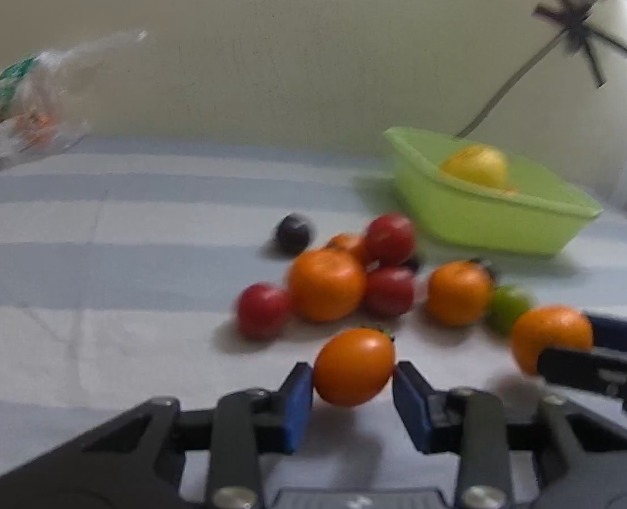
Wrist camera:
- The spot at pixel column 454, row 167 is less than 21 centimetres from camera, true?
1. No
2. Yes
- 1. No
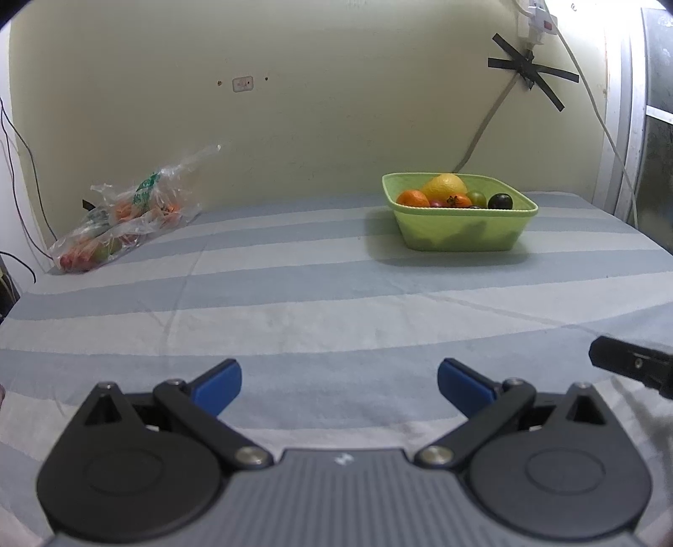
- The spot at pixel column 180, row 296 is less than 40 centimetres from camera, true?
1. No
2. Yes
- 2. Yes
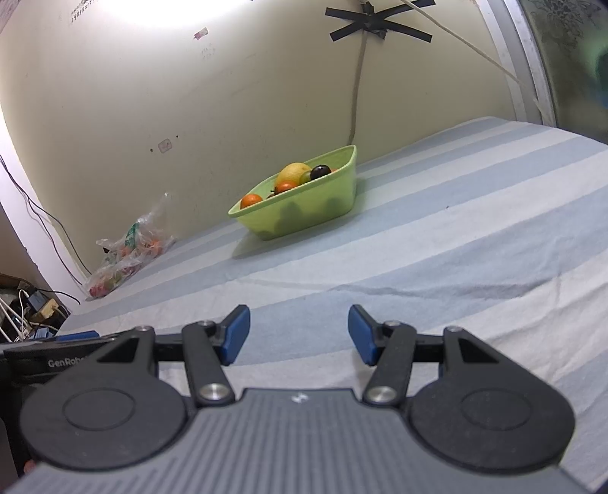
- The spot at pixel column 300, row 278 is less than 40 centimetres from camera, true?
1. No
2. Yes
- 2. Yes
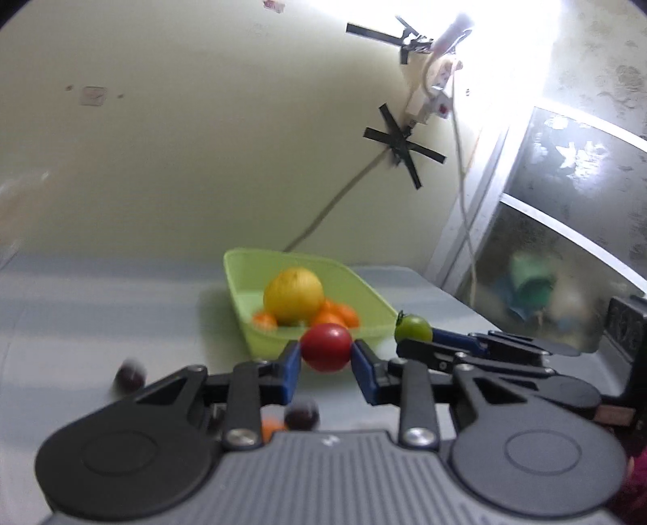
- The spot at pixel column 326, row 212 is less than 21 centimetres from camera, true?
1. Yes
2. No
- 2. No
